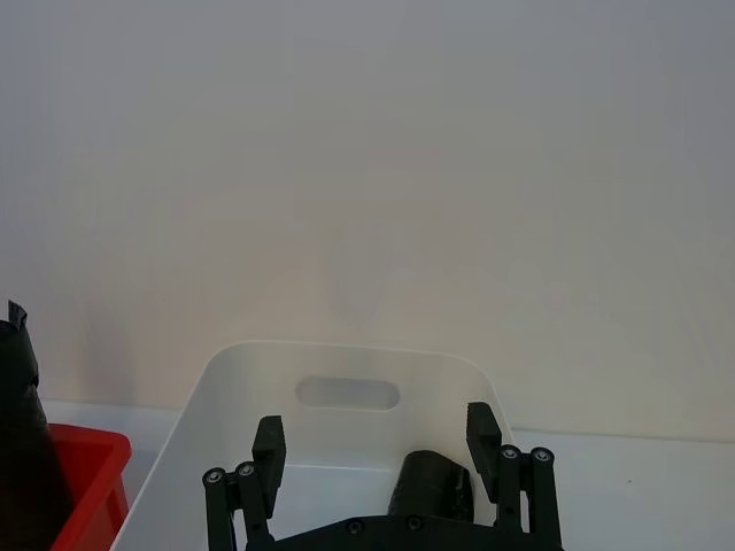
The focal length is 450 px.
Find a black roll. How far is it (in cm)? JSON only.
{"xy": [431, 486], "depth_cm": 32.0}
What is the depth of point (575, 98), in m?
0.286
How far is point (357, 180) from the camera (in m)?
0.312
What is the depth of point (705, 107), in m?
0.288
